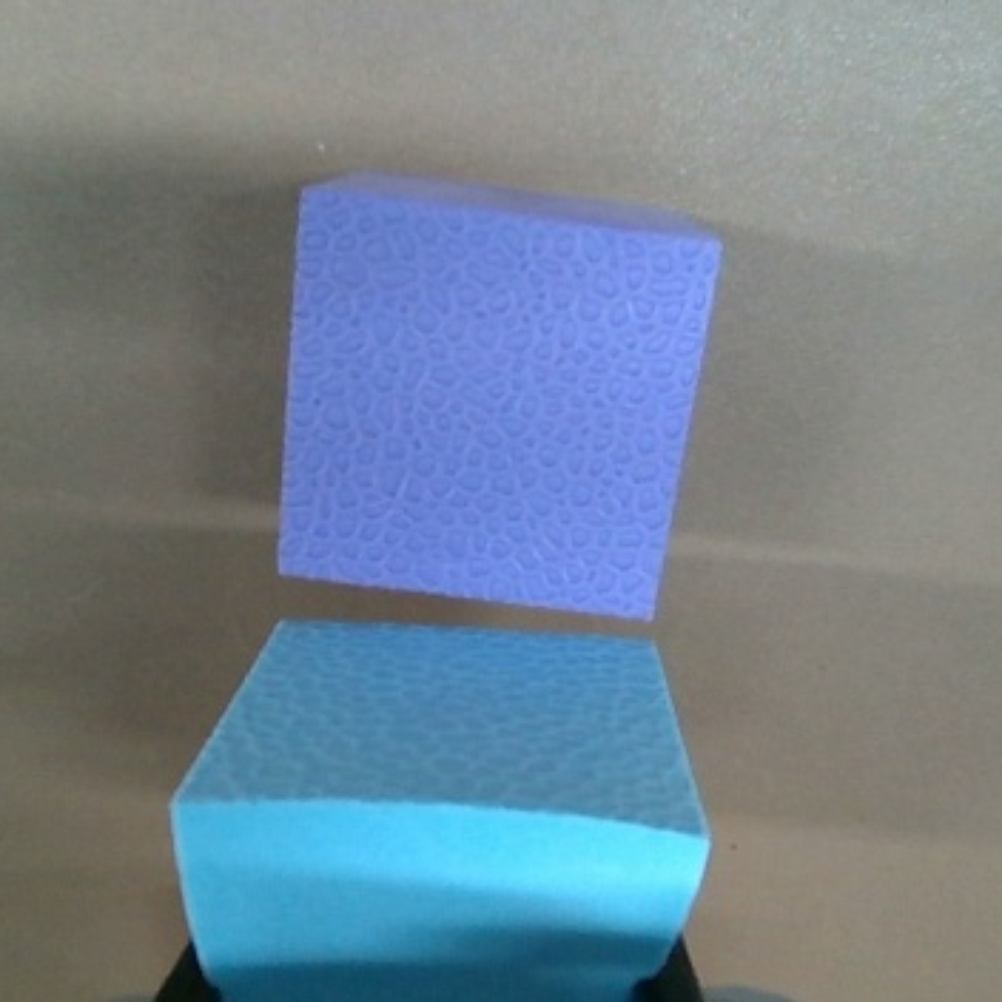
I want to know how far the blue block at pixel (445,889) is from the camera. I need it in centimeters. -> That's 12.4 cm.
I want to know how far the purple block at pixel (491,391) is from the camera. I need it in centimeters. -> That's 16.0 cm.
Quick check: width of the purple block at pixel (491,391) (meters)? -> Maybe 0.059 m.
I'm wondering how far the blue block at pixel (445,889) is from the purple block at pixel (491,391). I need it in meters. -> Just about 0.071 m.
